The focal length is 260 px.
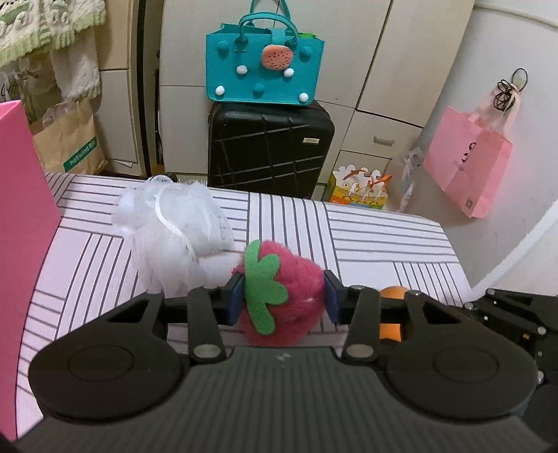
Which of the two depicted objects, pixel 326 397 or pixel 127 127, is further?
pixel 127 127

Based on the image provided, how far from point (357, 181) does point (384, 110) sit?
12.40 inches

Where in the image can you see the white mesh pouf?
[174, 227]

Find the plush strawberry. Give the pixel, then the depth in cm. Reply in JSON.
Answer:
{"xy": [283, 303], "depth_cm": 12.9}

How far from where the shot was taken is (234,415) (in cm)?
3.7

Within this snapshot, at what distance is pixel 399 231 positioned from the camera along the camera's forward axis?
9.58 inches

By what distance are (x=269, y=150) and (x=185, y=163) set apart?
0.435 metres

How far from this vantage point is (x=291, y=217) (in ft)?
0.734

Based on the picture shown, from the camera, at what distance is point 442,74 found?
75.8cm

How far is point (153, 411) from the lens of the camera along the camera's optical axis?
35 mm

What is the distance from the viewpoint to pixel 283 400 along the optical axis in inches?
1.65

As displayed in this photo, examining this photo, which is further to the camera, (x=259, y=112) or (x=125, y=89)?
(x=125, y=89)

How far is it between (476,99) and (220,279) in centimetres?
97.8

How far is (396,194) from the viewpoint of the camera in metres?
1.024

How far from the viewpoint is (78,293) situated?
0.131 metres

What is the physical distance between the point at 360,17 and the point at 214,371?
913 millimetres

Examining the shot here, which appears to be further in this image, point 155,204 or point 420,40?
point 420,40

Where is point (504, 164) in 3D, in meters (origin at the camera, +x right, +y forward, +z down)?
(0.624, 0.524, -0.144)

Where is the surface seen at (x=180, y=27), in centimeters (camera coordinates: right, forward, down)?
(-30.7, 58.8, -56.7)
